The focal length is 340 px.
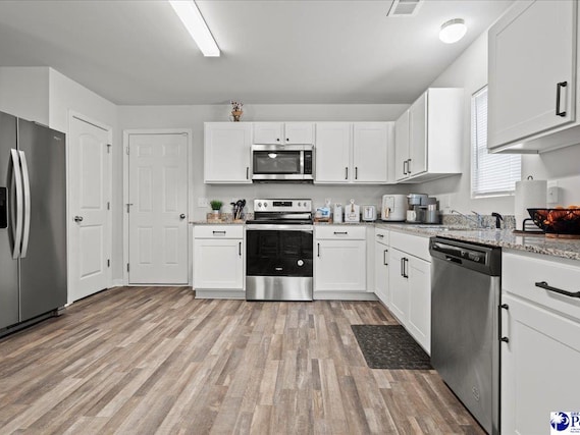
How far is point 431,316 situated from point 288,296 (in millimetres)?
2041

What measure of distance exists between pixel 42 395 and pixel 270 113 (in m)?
3.78

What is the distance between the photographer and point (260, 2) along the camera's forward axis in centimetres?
233

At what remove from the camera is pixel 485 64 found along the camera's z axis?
2660 millimetres

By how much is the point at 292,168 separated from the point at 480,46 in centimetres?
222

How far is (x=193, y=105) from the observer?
463cm

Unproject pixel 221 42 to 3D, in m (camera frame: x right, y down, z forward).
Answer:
(-0.59, -1.51, 2.90)

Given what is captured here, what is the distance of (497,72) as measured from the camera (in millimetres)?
1935

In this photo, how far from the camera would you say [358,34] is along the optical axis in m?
2.72

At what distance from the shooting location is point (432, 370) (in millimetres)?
2168

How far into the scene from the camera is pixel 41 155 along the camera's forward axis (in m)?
3.04

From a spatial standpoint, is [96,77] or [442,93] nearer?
[442,93]

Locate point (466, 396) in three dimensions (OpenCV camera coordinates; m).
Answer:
(0.88, 0.89, 1.66)

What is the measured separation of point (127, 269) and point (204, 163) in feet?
6.12

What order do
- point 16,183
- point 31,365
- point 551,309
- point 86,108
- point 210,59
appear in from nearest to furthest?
point 551,309
point 31,365
point 16,183
point 210,59
point 86,108

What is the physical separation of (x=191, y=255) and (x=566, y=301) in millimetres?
4221

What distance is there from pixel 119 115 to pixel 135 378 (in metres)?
3.84

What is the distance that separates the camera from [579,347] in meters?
1.00

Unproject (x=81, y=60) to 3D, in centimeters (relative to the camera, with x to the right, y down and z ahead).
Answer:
(-205, -154, 332)

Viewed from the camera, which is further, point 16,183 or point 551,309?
point 16,183

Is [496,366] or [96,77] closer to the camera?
[496,366]

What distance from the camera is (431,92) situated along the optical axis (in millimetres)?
3002

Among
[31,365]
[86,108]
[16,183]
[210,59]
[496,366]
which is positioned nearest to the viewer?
[496,366]
